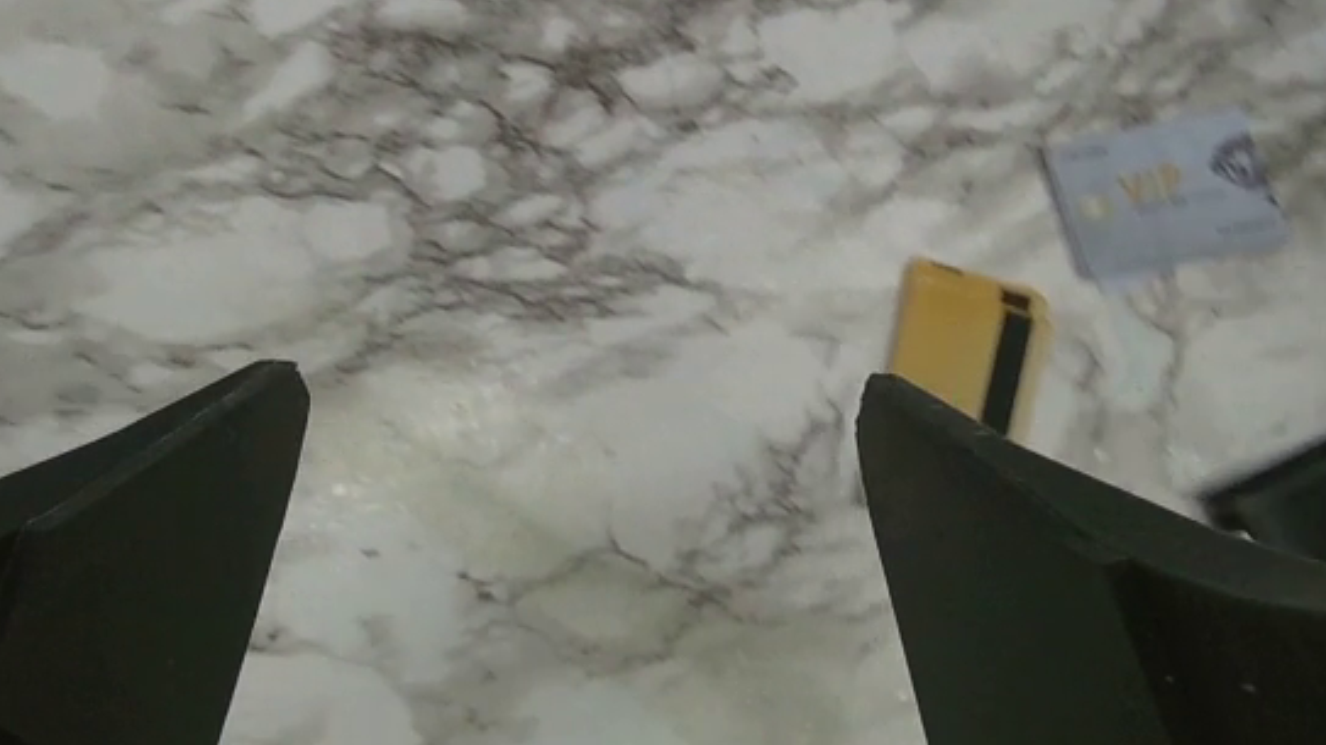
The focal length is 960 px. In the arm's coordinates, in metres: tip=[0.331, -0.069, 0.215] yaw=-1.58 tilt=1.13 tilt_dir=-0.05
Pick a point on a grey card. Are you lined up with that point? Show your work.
Grey card: pixel (1168, 194)
Where the gripper would land if lowered straight down: (556, 469)
Offset right in the image ≈ 0.239 m
Offset up in the image ≈ 0.103 m
Image right, in the arm's axes = (cos(yaw), sin(yaw)) = (cos(-1.58), sin(-1.58)) = (-0.009, -1.000)
Image up, in the arm's axes = (-sin(yaw), cos(yaw)) = (1.000, -0.009)
Move = offset right × image right + offset up × image up = 0.239 × (-0.009, -1.000) + 0.103 × (1.000, -0.009) = (0.101, -0.240) m
Goal = tip + move = (0.331, -0.069) + (0.101, -0.240) = (0.432, -0.309) m
Distance to move = √(0.101² + (-0.240)²) = 0.260 m
Lined up (within 0.02 m)? 0.260 ≥ 0.02, so no
